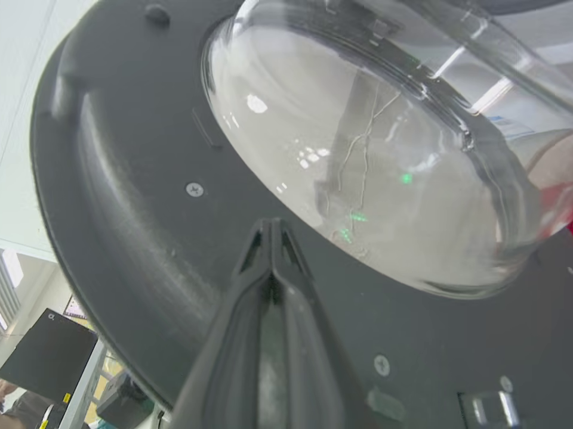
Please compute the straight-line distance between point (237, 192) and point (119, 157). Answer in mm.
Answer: around 61 mm
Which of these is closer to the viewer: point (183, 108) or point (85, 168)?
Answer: point (85, 168)
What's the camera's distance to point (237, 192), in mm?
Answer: around 161 mm
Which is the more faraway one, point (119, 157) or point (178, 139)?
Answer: point (178, 139)
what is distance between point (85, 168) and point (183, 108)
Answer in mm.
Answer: around 66 mm
